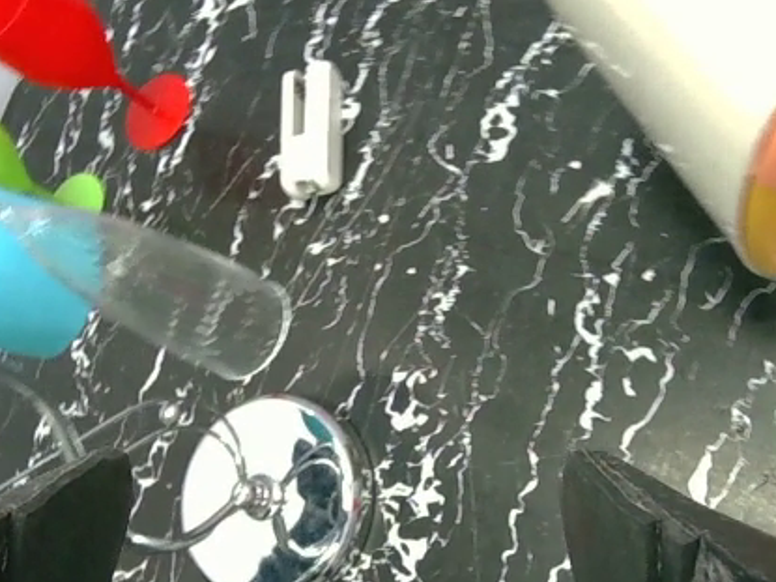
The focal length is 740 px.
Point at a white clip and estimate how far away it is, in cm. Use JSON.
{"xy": [311, 100], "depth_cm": 54.2}
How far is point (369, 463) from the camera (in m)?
0.481
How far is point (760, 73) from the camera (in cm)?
22.0
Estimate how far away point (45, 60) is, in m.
0.534
